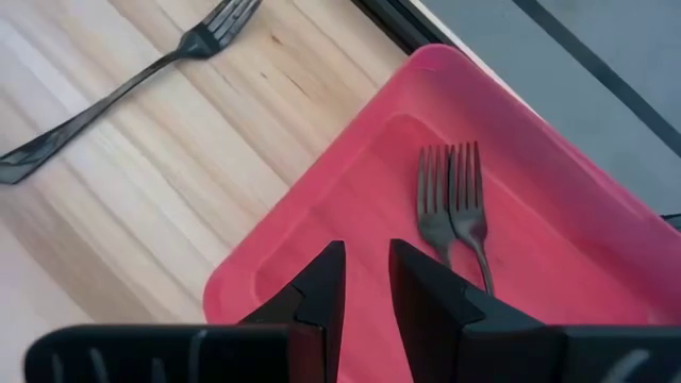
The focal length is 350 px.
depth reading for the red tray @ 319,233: 22.7 cm
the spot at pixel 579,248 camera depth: 23.6 cm
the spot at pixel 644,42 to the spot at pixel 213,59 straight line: 164.4 cm
